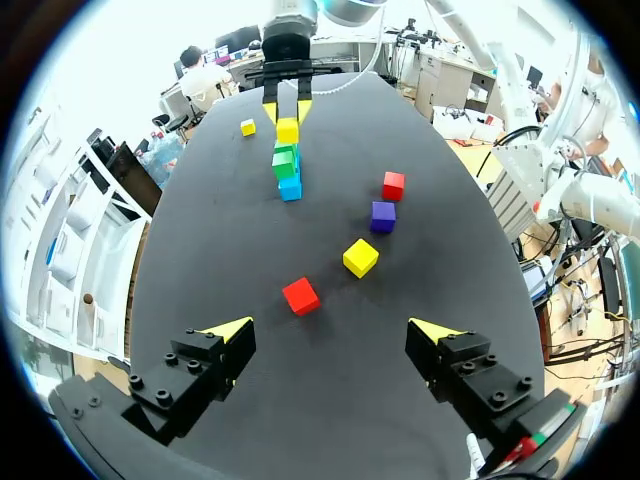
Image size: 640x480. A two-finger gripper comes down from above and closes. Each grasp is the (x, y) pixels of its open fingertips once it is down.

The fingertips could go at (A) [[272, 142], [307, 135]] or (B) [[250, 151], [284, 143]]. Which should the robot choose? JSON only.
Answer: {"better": "A", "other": "finger_hits_object"}

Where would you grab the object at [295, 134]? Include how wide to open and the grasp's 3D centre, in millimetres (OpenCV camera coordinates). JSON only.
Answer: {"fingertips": [[271, 142], [307, 134]], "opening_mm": 57, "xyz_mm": [-61, -163, 289]}

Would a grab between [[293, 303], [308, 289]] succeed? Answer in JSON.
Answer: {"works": false, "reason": "too_narrow"}

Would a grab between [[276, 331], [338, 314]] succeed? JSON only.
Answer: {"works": false, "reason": "slips"}

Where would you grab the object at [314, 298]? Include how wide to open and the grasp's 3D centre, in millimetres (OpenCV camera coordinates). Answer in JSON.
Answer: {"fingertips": [[285, 309], [322, 288]], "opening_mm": 51, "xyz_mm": [-31, 65, 242]}

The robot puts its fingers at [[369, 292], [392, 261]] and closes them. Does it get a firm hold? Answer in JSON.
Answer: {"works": false, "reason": "misses"}

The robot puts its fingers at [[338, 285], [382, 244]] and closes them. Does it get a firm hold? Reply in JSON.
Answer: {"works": true}

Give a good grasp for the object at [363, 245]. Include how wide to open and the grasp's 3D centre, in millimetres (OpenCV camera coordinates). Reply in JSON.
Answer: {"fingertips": [[341, 278], [378, 249]], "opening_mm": 62, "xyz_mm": [39, 23, 259]}

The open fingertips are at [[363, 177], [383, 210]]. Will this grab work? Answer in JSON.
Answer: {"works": false, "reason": "slips"}

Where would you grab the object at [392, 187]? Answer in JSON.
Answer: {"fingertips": [[376, 186], [407, 193]]}

